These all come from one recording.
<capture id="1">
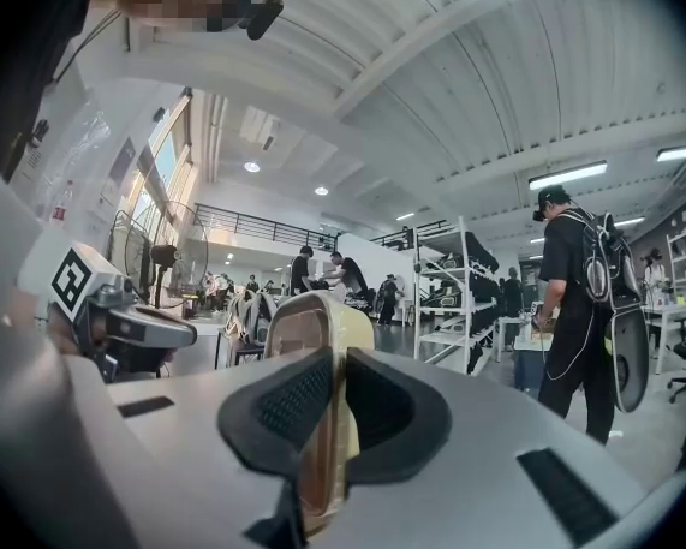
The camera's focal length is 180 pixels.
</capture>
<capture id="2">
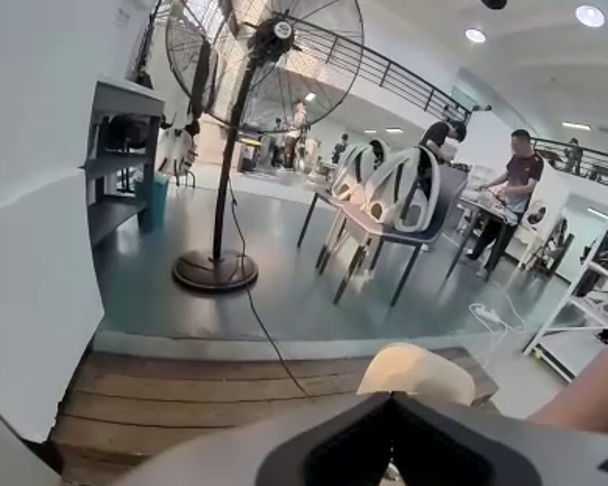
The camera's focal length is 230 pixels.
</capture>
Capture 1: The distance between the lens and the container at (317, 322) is 0.4 feet.
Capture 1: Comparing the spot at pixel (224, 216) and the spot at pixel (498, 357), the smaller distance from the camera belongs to the spot at pixel (498, 357).
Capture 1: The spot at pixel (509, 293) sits 8.9 feet from the camera.
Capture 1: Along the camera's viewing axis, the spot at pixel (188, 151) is 10.6 feet out.
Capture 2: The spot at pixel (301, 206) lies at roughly 9.4 feet from the camera.
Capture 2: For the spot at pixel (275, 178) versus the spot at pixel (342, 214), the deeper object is the spot at pixel (275, 178).
